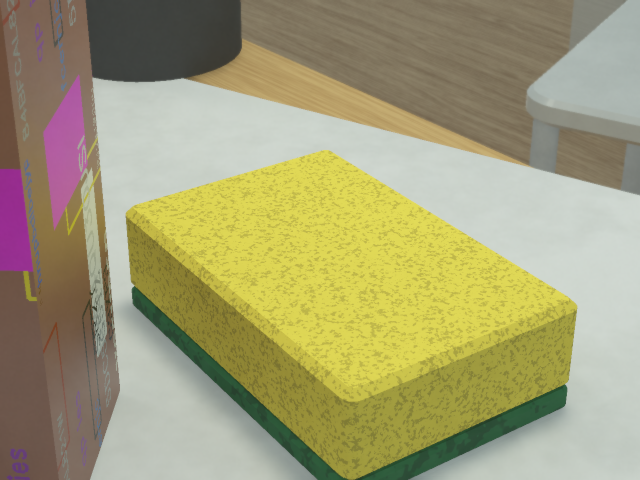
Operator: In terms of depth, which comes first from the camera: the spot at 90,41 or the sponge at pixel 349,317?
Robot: the sponge at pixel 349,317
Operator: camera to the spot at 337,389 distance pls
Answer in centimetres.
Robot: 26.5cm
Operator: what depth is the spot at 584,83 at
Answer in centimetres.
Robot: 135.1cm
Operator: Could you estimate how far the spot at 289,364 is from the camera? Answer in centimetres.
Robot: 27.9cm
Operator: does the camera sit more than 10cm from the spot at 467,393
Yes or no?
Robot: yes
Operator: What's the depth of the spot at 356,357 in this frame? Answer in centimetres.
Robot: 27.3cm
